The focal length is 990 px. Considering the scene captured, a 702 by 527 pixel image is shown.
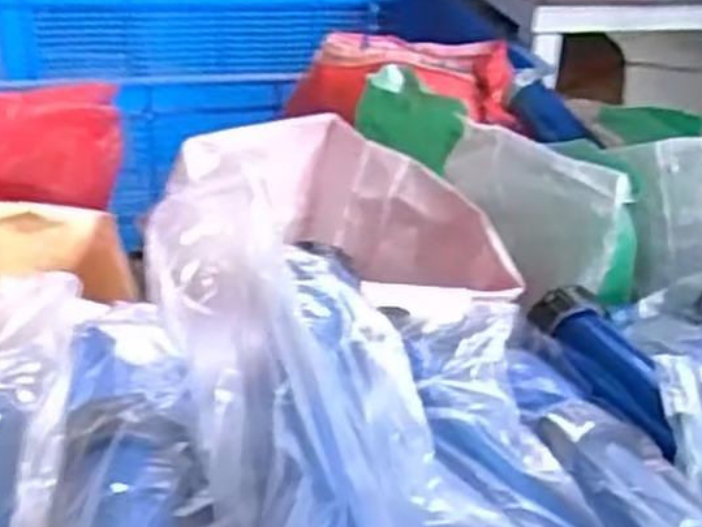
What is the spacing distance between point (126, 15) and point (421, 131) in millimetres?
904

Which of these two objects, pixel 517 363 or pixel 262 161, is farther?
pixel 262 161

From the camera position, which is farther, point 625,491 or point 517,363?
point 517,363

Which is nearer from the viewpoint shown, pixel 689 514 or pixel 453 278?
pixel 689 514

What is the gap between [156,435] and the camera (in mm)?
509

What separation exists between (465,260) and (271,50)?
927 millimetres

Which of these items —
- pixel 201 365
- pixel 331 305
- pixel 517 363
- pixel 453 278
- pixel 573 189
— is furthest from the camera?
pixel 453 278

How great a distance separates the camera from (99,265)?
84.9 centimetres

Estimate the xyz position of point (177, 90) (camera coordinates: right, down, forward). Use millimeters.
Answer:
(-220, -220, 1303)

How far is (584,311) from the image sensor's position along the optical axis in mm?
731

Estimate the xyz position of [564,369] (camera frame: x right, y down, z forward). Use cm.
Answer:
(15.6, 7.7, 71.1)

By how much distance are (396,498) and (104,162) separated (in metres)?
0.857

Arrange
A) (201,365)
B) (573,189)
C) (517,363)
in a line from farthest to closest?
(573,189) > (517,363) > (201,365)

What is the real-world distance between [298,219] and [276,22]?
81.5 cm

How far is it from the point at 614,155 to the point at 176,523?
1.972ft

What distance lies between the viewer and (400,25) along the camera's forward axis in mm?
1701

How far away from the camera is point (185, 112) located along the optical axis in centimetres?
131.3

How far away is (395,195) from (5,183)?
480mm

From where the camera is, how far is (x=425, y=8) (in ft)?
5.559

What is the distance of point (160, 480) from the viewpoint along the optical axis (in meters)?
0.484

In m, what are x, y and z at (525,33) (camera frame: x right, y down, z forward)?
(0.258, -0.338, 1.466)

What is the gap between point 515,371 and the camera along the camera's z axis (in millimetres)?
696

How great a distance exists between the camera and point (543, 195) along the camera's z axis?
0.861 metres
